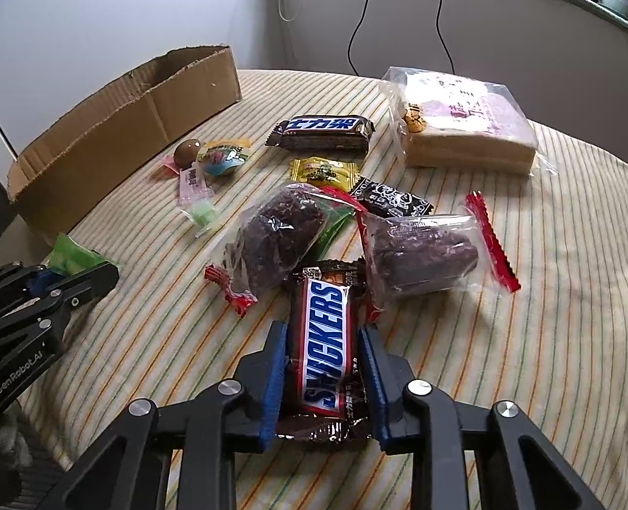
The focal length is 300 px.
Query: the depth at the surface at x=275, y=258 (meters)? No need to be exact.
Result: Maybe 0.13 m.
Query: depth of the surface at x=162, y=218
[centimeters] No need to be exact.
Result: That's 19 cm.
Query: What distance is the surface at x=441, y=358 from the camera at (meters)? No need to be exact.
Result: Looks like 0.12 m.
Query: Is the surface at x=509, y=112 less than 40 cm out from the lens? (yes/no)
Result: Yes
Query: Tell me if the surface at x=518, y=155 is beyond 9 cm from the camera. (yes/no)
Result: Yes
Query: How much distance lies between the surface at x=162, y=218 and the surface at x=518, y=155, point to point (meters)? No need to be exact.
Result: 0.25 m
